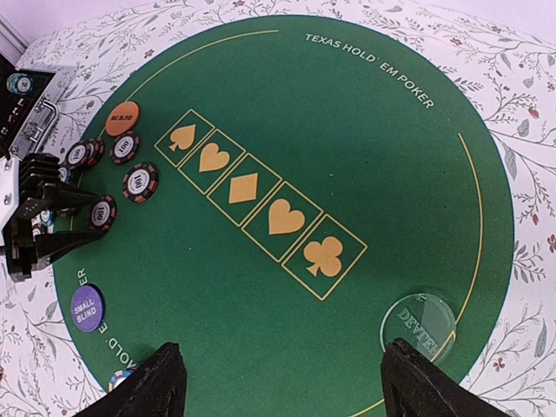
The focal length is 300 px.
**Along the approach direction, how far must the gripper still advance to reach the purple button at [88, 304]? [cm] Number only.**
11.3

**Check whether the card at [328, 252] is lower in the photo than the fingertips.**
no

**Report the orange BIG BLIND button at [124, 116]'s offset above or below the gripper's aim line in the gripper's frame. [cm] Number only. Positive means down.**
-5.3

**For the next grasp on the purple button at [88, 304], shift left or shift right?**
left

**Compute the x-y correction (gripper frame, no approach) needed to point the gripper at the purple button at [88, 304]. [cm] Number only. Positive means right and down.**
[-18.9, 10.1]

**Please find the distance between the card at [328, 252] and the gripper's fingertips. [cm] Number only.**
13.9

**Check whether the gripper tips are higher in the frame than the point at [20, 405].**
yes

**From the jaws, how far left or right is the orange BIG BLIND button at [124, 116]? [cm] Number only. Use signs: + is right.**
-18.2

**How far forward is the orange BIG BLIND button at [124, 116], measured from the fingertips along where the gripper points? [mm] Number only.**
259

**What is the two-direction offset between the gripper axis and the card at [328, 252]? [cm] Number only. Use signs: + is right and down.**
[3.8, 4.1]

